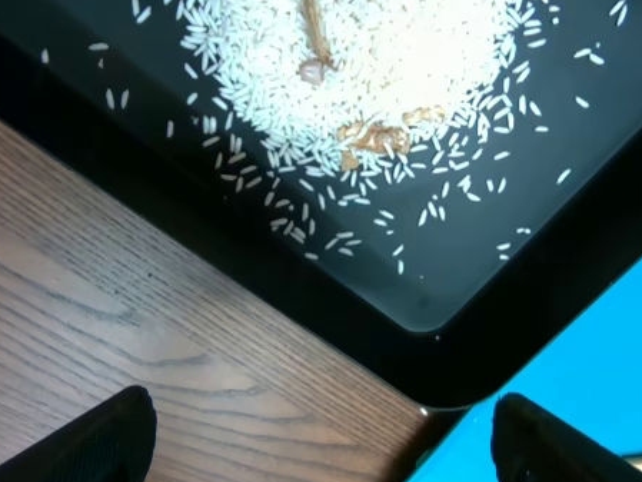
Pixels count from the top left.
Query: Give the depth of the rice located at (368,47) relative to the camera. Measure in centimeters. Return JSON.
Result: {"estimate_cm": 16.5}
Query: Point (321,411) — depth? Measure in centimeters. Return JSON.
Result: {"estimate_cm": 23.1}
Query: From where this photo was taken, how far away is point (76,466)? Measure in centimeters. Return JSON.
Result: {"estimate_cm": 6.6}
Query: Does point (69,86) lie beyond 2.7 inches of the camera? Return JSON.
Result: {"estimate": true}
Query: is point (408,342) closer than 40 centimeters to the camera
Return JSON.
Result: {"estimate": true}
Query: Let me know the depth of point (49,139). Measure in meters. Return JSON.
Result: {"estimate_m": 0.144}
